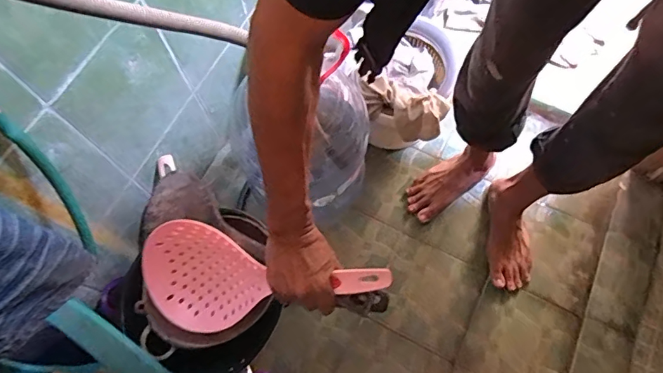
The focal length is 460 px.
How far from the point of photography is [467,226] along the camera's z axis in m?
0.980

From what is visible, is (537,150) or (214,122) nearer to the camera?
(537,150)

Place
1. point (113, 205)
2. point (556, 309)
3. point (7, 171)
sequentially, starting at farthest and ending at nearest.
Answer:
point (556, 309) → point (113, 205) → point (7, 171)

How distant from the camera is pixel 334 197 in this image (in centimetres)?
83.2

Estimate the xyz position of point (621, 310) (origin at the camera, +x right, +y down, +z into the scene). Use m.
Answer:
(0.562, 0.240, 0.899)

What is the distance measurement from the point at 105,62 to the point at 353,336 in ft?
2.116

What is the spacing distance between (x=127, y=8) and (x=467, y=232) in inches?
30.40

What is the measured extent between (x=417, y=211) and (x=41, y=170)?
676 millimetres

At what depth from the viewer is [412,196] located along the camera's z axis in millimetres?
987

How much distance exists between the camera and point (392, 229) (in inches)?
38.42

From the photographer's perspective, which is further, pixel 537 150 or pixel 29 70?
pixel 537 150

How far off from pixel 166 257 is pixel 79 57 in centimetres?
28.9

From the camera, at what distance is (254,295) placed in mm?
608

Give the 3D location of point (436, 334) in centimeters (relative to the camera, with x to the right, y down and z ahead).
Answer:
(20.5, 28.9, 91.0)

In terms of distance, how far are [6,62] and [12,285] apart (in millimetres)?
241

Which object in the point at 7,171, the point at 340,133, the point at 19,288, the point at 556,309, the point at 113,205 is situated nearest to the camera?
the point at 19,288

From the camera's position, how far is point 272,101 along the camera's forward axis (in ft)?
1.380

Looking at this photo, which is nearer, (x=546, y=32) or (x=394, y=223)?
(x=546, y=32)

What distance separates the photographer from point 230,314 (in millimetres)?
637

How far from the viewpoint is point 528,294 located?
0.918m

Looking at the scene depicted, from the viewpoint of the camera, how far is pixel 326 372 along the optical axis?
2.916 feet

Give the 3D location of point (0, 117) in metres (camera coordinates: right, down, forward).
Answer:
(-0.384, -0.079, 0.537)

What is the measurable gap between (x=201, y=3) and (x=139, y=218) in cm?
40.1
